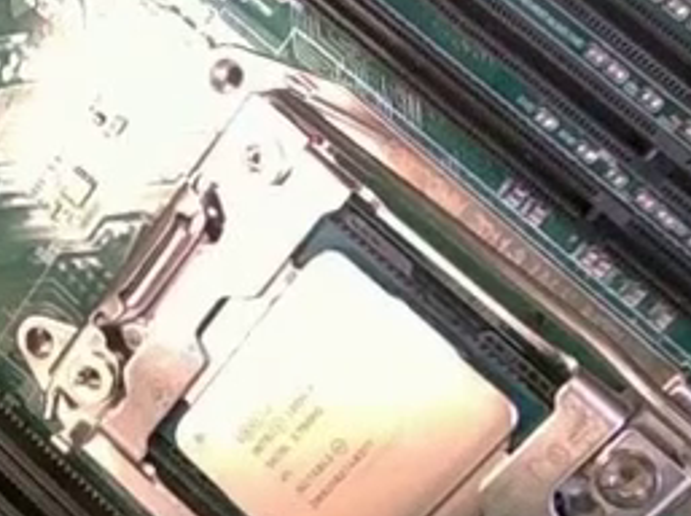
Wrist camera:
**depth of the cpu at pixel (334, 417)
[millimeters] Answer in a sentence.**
The cpu at pixel (334, 417) has a depth from the camera of 157 mm.

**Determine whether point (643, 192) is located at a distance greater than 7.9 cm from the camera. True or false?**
true

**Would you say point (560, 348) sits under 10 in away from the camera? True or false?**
true

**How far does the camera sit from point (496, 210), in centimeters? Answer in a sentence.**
From the viewpoint of this photo, point (496, 210) is 15.3 cm away.

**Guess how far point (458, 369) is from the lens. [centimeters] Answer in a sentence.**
From the viewpoint of this photo, point (458, 369) is 15.2 cm away.

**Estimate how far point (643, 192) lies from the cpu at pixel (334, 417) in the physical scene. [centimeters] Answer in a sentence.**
From the cpu at pixel (334, 417) to point (643, 192) it is 5.2 cm.

